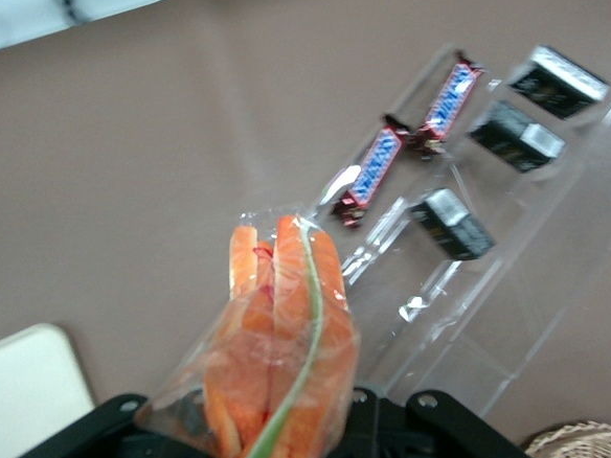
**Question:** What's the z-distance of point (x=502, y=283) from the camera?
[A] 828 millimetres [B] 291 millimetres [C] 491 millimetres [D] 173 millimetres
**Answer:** C

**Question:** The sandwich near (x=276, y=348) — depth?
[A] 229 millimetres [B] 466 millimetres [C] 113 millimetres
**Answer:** C

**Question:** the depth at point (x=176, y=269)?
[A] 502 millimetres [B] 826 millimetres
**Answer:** A

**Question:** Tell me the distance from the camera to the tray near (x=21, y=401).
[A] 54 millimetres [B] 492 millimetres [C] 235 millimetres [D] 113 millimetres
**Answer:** B

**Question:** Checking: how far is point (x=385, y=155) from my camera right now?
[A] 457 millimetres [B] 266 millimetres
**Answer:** A

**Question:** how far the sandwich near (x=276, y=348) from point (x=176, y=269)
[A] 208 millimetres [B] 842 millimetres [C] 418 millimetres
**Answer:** C

